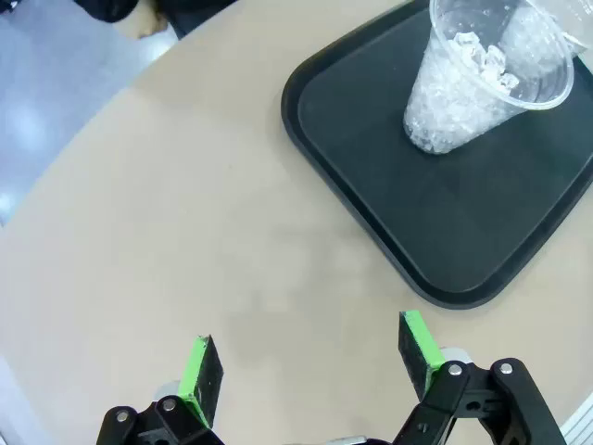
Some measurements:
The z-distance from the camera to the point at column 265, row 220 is 0.29 m.
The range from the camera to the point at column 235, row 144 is 0.30 m.
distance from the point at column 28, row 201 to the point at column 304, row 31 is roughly 0.38 m
